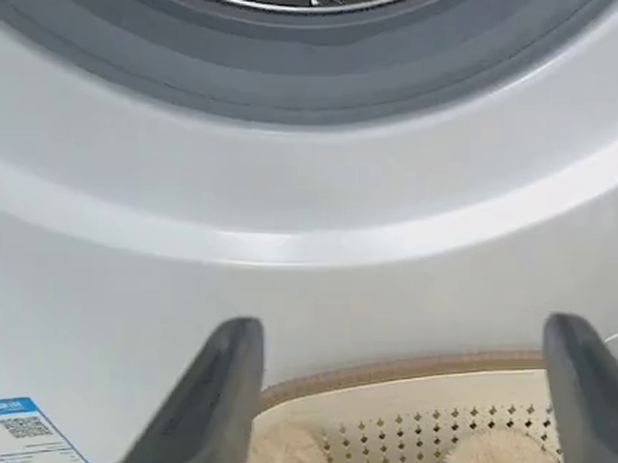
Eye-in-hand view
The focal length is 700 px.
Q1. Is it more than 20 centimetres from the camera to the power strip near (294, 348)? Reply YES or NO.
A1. Not in frame.

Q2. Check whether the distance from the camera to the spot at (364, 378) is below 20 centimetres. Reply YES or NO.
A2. NO.

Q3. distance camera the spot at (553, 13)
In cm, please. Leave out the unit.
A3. 29.8

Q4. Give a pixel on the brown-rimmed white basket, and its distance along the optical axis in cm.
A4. (378, 435), 46.5 centimetres

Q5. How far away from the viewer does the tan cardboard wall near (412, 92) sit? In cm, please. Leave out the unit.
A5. Not in frame.

